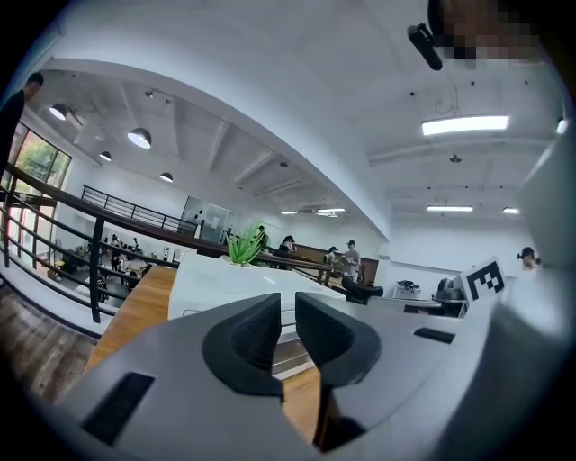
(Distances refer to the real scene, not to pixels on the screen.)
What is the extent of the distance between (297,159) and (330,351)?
172.4 centimetres

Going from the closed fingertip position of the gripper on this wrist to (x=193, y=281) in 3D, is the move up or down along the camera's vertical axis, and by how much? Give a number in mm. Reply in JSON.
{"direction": "down", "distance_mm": 32}

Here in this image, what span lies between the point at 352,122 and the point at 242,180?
4463 millimetres

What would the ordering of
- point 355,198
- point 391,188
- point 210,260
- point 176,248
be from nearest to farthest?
1. point 210,260
2. point 355,198
3. point 391,188
4. point 176,248

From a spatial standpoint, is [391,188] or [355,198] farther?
[391,188]

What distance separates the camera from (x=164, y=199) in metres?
4.121

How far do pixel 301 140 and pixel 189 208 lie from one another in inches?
210.01

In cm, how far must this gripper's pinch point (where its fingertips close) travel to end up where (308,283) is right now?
33.1

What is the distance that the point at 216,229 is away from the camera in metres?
5.422

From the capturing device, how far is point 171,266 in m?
0.741

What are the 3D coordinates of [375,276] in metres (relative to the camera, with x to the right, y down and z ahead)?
(3.030, 1.669, 3.968)

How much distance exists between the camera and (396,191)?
313.1 cm

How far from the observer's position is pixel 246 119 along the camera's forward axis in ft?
3.439

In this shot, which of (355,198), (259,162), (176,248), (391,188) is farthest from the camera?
(176,248)

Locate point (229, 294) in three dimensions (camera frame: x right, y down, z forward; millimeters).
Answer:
(-85, 102, 186)

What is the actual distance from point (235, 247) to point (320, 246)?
18.308 feet

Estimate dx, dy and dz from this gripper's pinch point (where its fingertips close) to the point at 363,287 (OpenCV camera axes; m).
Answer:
(0.544, 0.378, 0.742)

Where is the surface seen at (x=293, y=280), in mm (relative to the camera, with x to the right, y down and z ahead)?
(24, 163, 402)

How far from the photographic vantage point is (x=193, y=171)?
4.428 m

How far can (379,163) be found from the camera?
7.919ft

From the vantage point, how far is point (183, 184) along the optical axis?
4313mm

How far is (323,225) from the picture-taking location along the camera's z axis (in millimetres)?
5747

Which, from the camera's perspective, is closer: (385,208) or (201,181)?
(385,208)

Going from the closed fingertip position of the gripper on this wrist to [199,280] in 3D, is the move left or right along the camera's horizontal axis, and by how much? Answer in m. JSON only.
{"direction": "left", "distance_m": 0.151}

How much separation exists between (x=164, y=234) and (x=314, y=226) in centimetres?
557.4

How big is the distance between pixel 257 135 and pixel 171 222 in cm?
532.5

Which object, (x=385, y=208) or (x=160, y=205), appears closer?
(x=385, y=208)
